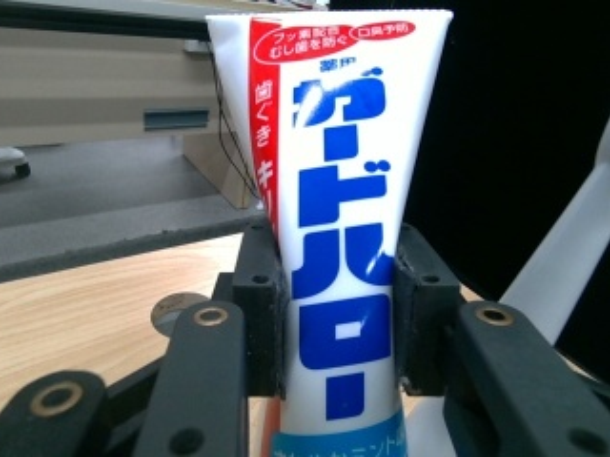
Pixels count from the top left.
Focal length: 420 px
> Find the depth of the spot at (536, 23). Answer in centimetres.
64.2
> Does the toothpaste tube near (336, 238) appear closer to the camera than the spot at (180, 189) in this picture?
yep
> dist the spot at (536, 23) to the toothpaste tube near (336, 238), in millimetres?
725
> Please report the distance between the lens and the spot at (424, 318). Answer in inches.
3.1
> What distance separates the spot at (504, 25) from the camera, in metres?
0.678
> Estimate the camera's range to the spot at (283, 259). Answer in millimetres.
87
